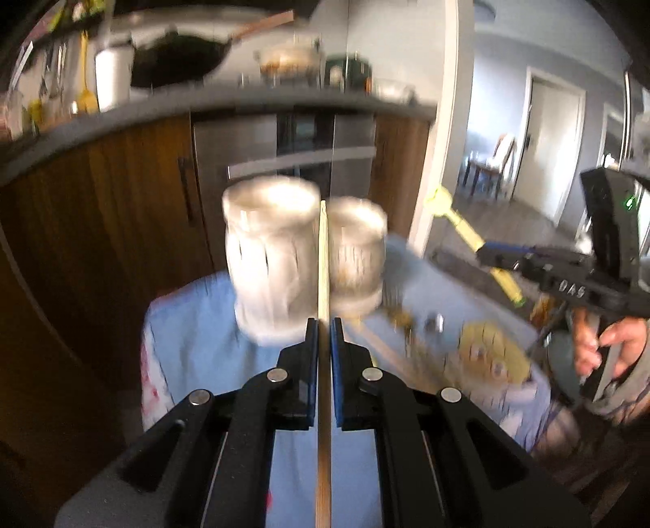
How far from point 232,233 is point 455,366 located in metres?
0.277

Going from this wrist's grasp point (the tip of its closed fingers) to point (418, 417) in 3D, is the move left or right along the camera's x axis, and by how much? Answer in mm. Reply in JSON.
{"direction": "right", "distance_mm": 30}

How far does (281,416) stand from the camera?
0.063m

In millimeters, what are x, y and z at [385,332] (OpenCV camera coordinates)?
(78, 81, 291)

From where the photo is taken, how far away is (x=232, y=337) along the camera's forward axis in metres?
0.265

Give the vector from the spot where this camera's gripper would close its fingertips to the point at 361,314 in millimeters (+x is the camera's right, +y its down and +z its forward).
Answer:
(51, 27, 185)

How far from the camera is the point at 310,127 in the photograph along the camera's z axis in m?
0.587

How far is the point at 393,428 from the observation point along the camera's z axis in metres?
0.053

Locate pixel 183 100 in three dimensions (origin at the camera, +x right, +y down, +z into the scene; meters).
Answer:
(-0.252, -0.304, 0.329)

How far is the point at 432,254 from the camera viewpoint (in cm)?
143.7

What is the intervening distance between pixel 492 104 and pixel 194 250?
384.7 centimetres

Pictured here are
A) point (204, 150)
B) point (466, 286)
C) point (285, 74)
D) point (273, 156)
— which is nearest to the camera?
point (204, 150)

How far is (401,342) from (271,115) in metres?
0.539

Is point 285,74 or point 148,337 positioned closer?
point 148,337

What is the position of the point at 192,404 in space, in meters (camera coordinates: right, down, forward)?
(-0.038, 0.041, 0.059)

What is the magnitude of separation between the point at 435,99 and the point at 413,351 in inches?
45.55

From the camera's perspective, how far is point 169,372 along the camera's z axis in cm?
21.1

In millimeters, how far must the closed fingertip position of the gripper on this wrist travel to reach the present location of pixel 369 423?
69

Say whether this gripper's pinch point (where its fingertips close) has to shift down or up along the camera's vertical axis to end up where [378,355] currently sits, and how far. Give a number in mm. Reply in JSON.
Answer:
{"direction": "down", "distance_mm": 65}

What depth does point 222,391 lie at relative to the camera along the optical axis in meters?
0.208

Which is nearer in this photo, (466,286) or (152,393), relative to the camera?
(152,393)

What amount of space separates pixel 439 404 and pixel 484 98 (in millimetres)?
3948

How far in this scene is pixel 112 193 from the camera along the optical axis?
33.6 cm

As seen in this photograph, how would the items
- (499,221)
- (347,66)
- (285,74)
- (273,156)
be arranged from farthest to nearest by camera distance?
(499,221) → (347,66) → (285,74) → (273,156)

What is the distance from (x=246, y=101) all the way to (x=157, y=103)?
0.618ft

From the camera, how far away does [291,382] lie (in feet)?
0.250

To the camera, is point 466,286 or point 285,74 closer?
point 285,74
